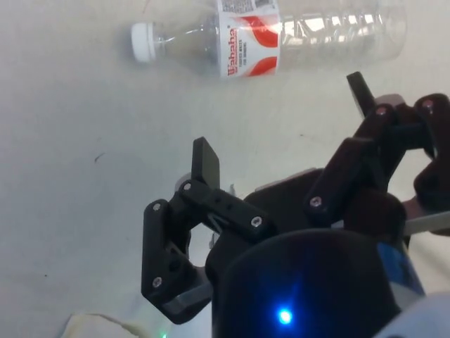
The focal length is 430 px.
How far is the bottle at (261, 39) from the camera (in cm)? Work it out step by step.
Actual size ≈ 22.7 cm
Opposite edges: (132, 39), (405, 39)
Size in the image = 405 - 132 = 273 px
Depth = focal length · actual size / size in the image = 430 · 22.7 / 273 = 35.8 cm
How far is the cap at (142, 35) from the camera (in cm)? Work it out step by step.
Actual size ≈ 3.1 cm
Opposite edges: (141, 22), (145, 61)
Size in the image = √((145 - 141)² + (61 - 22)²) = 39 px
Depth = focal length · actual size / size in the image = 430 · 3.1 / 39 = 34.2 cm
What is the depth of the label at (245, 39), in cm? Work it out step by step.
Actual size ≈ 4.7 cm
Opposite edges: (220, 39), (279, 39)
Size in the image = 279 - 220 = 59 px
Depth = focal length · actual size / size in the image = 430 · 4.7 / 59 = 34.3 cm
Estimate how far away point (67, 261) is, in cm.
56.6
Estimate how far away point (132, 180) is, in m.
0.496
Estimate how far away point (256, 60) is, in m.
0.353
